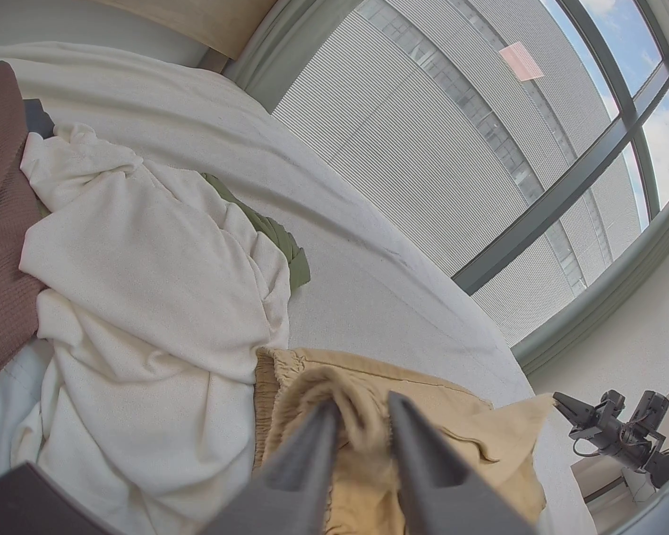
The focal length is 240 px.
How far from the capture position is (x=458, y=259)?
129.0 centimetres

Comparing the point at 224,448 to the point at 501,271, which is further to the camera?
the point at 501,271

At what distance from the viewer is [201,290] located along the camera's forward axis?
13.0 cm

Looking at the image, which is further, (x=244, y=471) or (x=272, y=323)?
(x=272, y=323)

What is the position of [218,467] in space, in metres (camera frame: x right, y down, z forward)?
(-0.055, 0.091, 0.087)

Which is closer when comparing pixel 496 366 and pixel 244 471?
pixel 244 471

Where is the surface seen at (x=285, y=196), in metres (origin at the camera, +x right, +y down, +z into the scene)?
(-0.082, -0.116, 0.392)

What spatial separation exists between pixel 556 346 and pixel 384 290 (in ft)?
5.815

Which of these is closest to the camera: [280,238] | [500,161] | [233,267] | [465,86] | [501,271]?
[233,267]

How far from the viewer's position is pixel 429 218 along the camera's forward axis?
1.181m

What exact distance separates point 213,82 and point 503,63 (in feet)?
4.077

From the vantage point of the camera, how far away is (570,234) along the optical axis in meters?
1.057

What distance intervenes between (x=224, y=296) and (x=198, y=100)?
53.4cm

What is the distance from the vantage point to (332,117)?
983mm

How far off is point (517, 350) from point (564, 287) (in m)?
0.558

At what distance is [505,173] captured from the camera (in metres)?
1.039

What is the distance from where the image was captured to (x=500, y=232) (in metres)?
1.190

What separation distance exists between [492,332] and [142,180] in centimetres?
129.9

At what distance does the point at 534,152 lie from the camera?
3.184 ft

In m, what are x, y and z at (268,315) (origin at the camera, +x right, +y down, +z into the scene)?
(-0.048, 0.034, 0.172)

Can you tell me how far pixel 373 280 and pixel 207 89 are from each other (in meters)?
0.652

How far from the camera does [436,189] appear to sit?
1111 millimetres

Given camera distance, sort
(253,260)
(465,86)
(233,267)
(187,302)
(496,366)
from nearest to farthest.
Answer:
(187,302) < (233,267) < (253,260) < (496,366) < (465,86)
